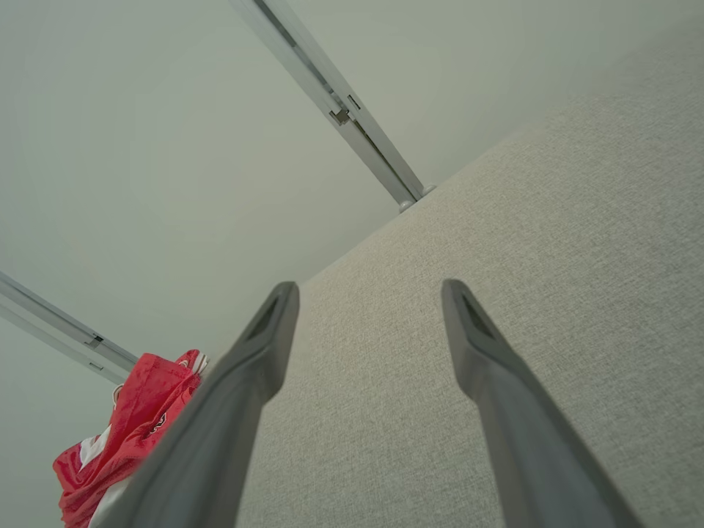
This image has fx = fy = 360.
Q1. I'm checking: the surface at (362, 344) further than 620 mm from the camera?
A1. no

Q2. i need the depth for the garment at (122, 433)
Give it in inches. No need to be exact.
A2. 20 in

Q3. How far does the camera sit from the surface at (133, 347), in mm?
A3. 1153 mm

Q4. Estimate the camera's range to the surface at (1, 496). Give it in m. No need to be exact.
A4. 0.87 m

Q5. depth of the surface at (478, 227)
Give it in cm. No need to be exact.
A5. 35 cm

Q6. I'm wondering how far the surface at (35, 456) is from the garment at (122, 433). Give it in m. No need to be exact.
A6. 0.69 m

